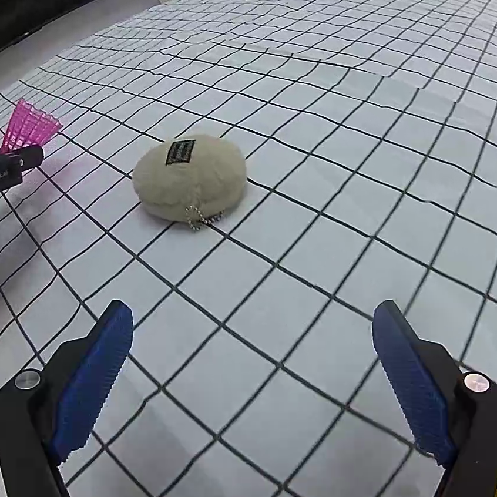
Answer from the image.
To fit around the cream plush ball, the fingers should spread 7.3cm.
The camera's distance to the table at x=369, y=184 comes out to 23.8cm.
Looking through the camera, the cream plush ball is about 21.2cm away.
